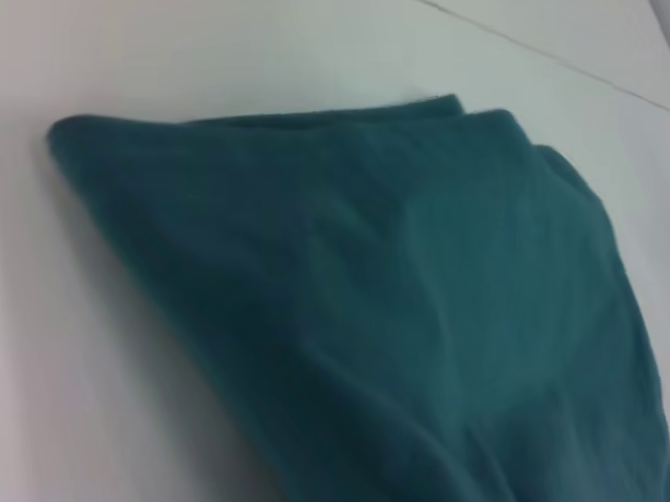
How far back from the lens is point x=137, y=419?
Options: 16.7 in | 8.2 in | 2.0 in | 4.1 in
8.2 in
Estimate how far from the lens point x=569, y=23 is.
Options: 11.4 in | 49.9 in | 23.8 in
23.8 in
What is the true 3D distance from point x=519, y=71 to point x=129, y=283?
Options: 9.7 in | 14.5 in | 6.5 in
14.5 in
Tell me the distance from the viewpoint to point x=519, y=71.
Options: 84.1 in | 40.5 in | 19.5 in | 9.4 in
19.5 in
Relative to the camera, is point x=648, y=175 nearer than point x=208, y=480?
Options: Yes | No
No
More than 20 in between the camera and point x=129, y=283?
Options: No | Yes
No
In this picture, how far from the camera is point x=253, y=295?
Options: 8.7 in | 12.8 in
8.7 in
